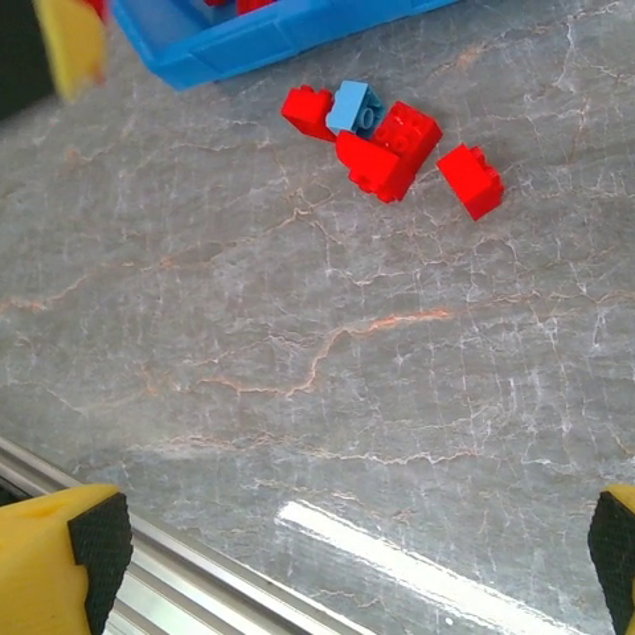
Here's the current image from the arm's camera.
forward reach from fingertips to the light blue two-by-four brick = 0.277 metres
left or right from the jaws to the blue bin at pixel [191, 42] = left
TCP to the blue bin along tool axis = 0.340 metres
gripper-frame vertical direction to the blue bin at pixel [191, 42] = up
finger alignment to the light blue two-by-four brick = left by 0.001 metres, up by 0.044 metres
